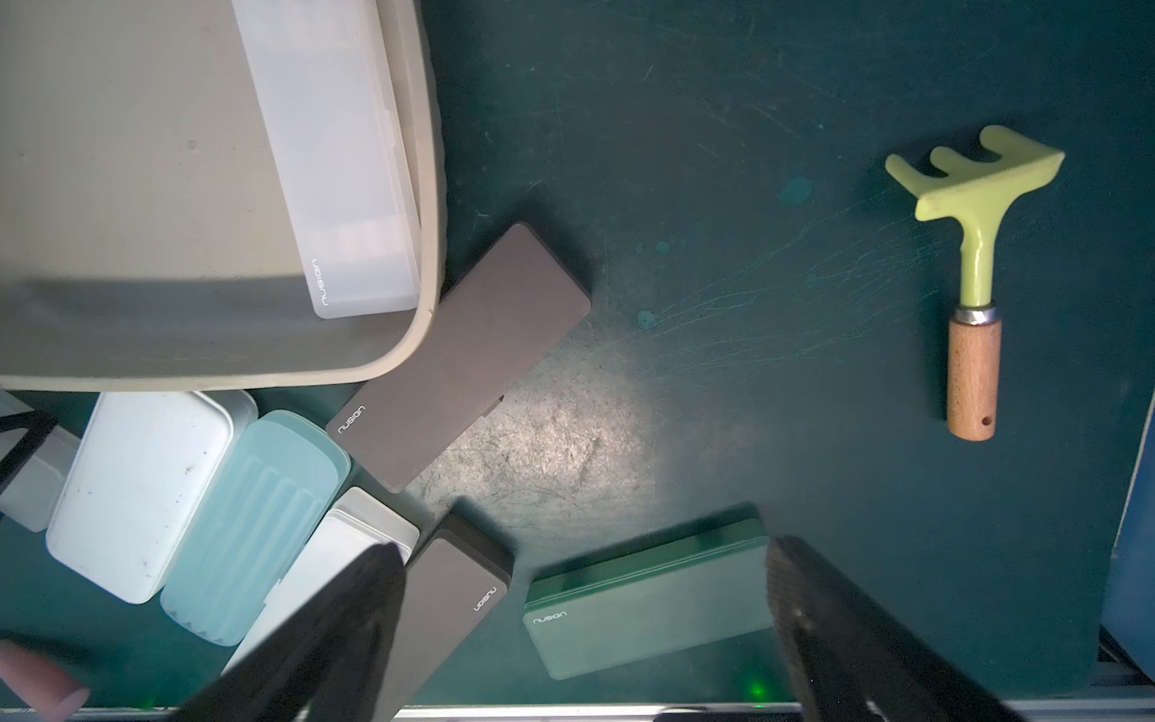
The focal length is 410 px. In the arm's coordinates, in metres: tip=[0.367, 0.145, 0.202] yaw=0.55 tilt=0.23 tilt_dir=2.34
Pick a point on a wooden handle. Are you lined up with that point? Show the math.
Wooden handle: pixel (974, 378)
Where the gripper would land: (592, 355)
Gap right in the image ≈ 0.240 m
Gap up in the image ≈ -0.004 m
Image right, in the arm's axes = (cos(yaw), sin(yaw)) = (cos(0.55), sin(0.55)) = (0.853, 0.523)
Image up, in the arm's axes = (-sin(yaw), cos(yaw)) = (-0.523, 0.853)
Move = gap right * image right + gap up * image up = 0.240 * (0.853, 0.523) + (-0.004) * (-0.523, 0.853) = (0.207, 0.122) m
Goal = tip + move = (0.367, 0.145) + (0.207, 0.122) = (0.574, 0.267) m
Length of the move = sqrt(0.207^2 + 0.122^2) = 0.240 m
Lined up (within 0.02 m)? 0.240 >= 0.02, so no
